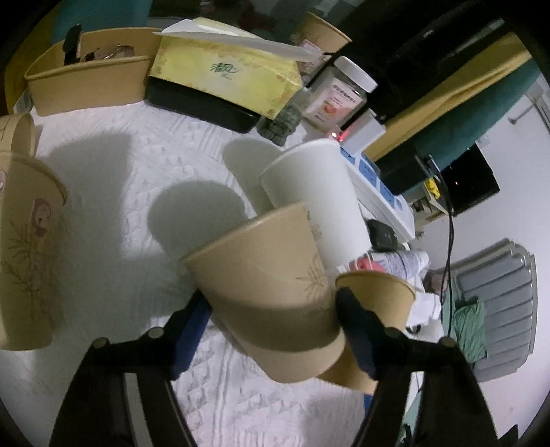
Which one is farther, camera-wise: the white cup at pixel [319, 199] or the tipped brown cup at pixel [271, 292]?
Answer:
The white cup is more distant.
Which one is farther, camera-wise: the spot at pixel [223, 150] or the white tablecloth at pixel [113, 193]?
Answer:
The spot at pixel [223, 150] is more distant.
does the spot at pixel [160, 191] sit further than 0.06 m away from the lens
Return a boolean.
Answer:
True
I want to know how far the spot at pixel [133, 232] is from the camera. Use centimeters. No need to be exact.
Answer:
The depth is 12 cm.
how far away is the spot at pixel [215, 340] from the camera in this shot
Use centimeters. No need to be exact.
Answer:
Depth: 12 cm.
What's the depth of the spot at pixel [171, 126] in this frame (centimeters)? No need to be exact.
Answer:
Approximately 16 cm.
